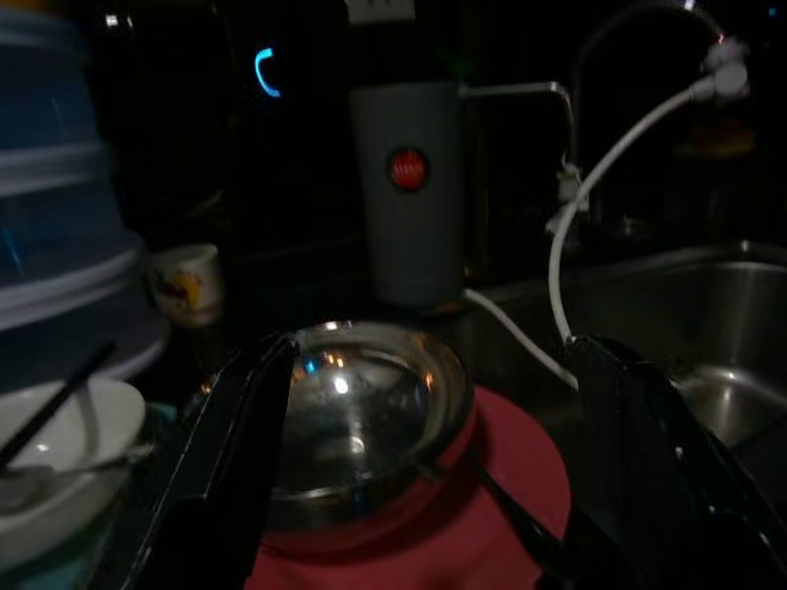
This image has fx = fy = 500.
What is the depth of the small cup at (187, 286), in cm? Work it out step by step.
True span ≈ 7.8 cm
Opposite edges: (152, 294), (223, 280)
Apparent span = √((223 − 152)² + (294 − 280)²) = 72 px
Distance from the camera = focal length × true span / apparent span = 500 × 7.8 / 72 = 54.2 cm
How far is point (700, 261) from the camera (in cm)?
69.5
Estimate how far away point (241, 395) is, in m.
0.079
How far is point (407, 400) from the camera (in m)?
0.308
